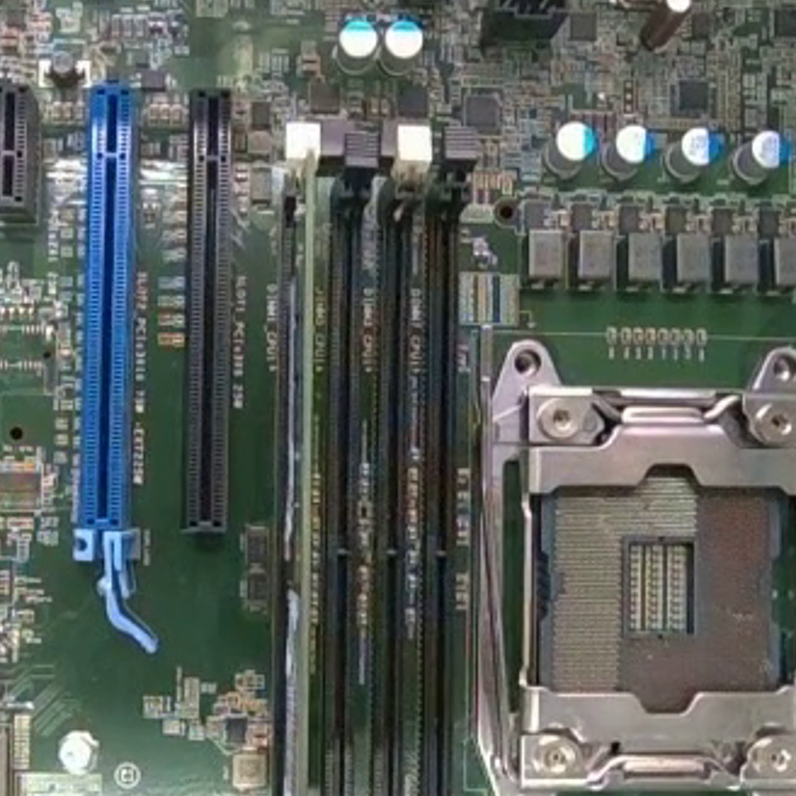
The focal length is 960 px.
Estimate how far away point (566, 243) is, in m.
0.204
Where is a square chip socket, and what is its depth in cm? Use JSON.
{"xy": [663, 607], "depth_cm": 20.1}
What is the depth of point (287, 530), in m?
0.200
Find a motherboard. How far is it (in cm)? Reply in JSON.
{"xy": [416, 377], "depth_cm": 20.2}
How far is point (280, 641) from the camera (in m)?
0.200
